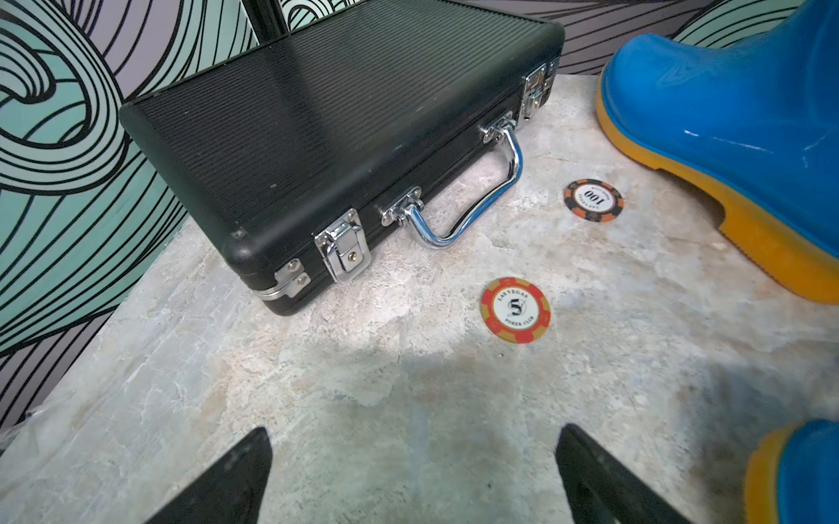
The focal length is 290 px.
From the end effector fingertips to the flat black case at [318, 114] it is 18.5 centimetres.
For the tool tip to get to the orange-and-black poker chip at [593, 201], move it 13.5 centimetres right, 3.0 centimetres up and 15.7 centimetres forward.
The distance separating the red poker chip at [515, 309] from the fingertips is 10.8 centimetres.
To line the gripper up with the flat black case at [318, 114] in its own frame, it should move 6.3 centimetres left and 8.5 centimetres up.
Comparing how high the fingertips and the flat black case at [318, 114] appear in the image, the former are lower.
